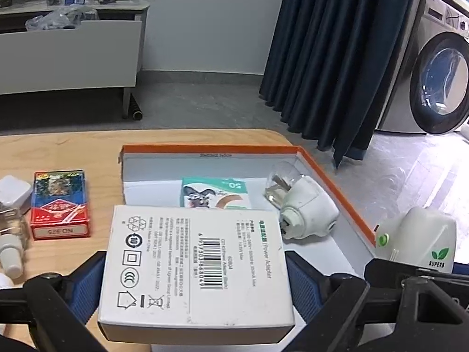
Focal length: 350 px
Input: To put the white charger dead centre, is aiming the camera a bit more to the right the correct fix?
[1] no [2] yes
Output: 1
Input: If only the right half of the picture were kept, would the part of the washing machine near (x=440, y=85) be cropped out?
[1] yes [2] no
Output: 2
